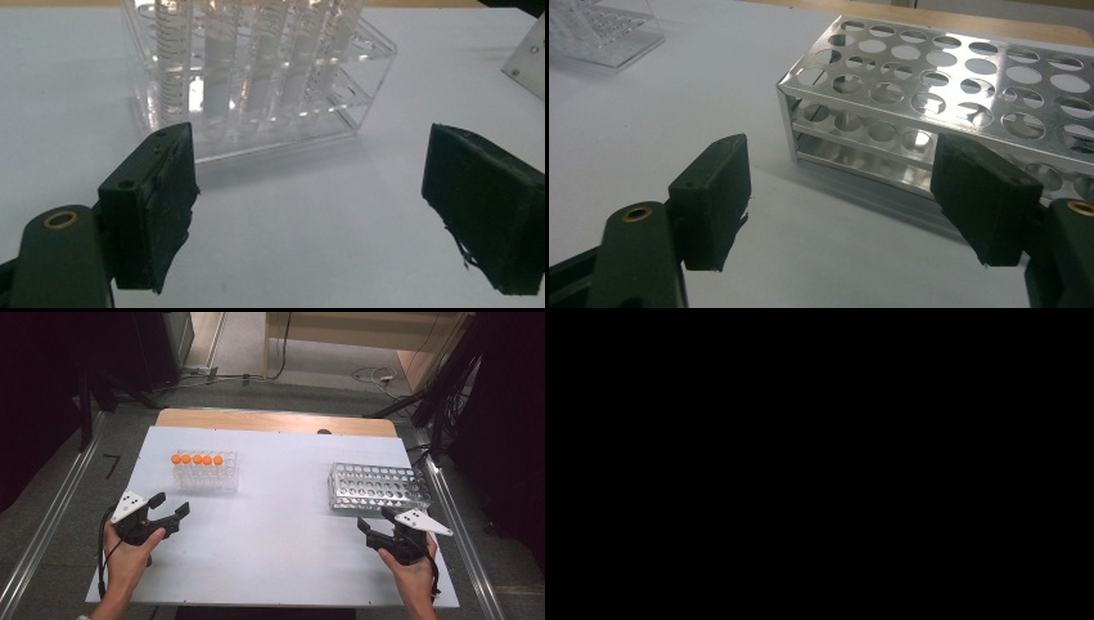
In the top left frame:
Prompt: What depth would a depth sensor at the camera report for the surface at [331, 20]?
Response: 19.3 centimeters.

Prompt: Can you estimate how far the surface at [331, 20] is from the surface at [250, 227]?
Response: 12.5 centimeters.

Prompt: Could you check if the surface at [232, 11] is closer to the camera than 30 centimeters? Yes or no?
Response: Yes.

